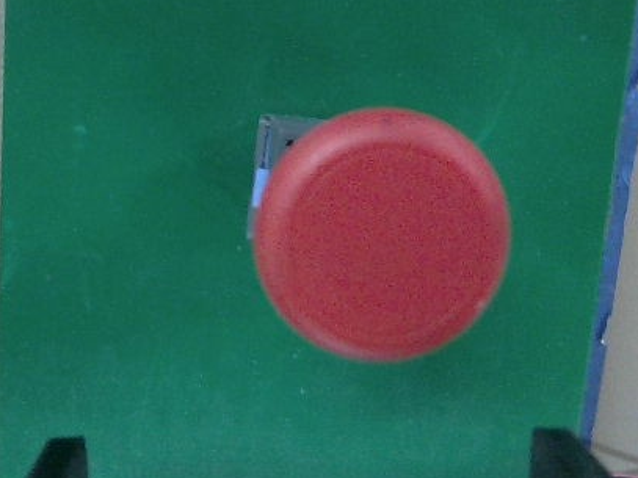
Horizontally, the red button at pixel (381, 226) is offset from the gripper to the right.
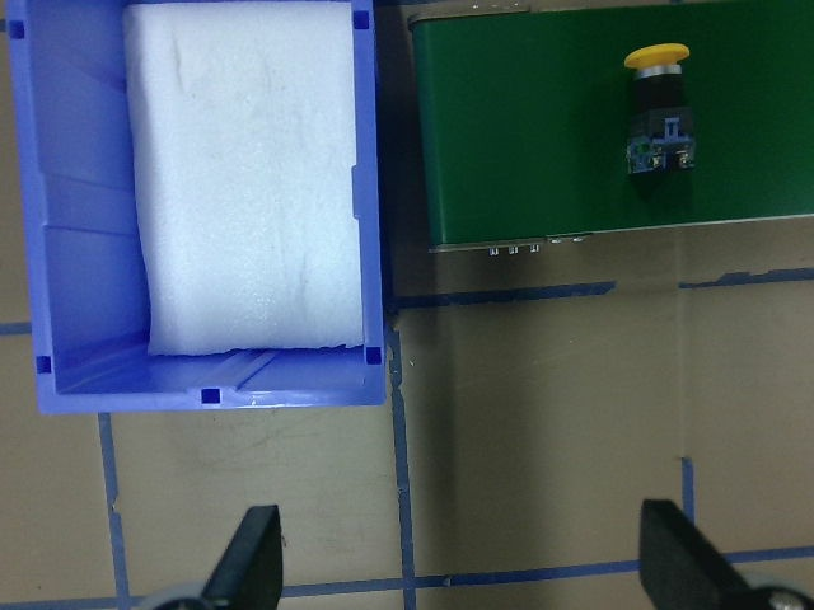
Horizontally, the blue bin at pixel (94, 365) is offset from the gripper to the left.
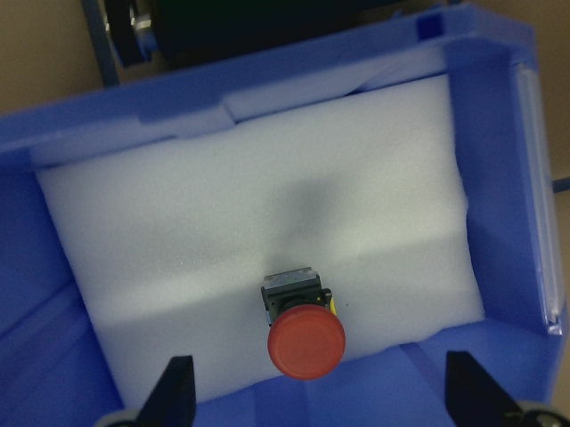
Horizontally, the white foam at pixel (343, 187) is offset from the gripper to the right.
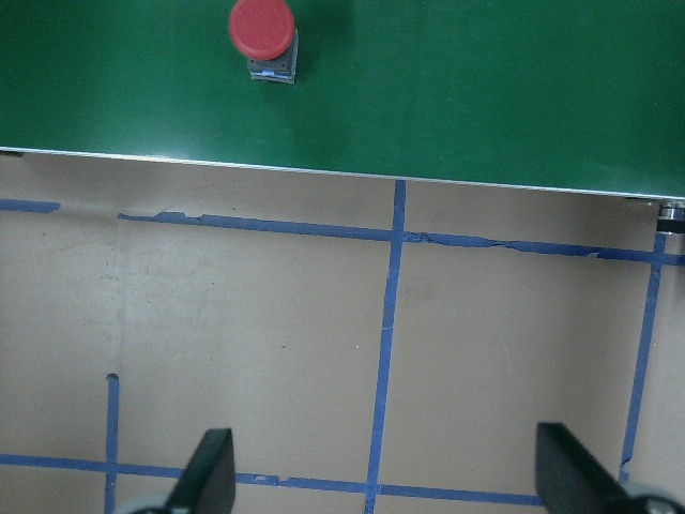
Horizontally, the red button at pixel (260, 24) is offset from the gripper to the left.
